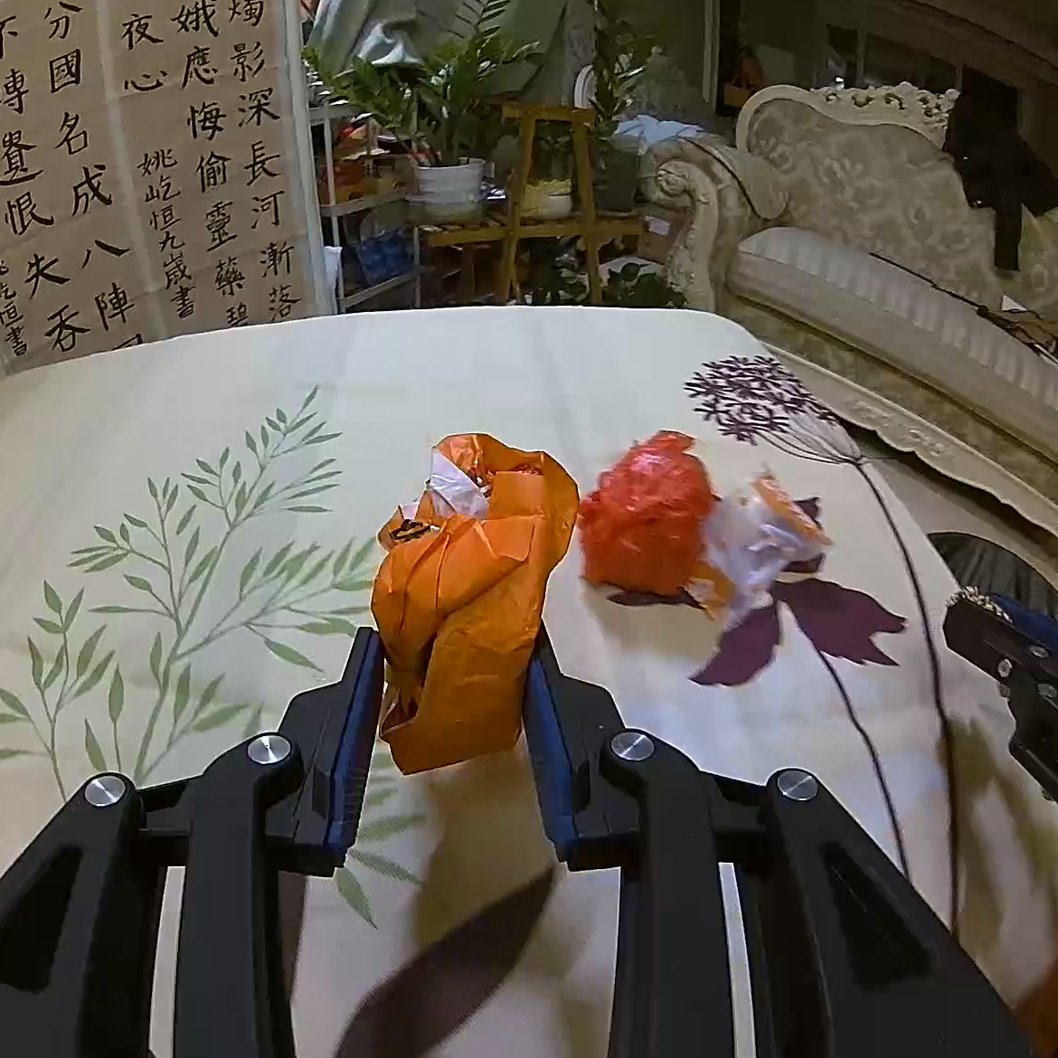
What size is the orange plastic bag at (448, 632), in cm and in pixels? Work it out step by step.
Actual size: about 8.3 cm
Edge pixels: (412, 772), (499, 442)
Apparent size = sqrt((499 - 412)^2 + (772 - 442)^2) = 341 px
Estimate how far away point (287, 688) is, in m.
0.179
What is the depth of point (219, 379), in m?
0.346
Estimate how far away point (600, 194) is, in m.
1.129
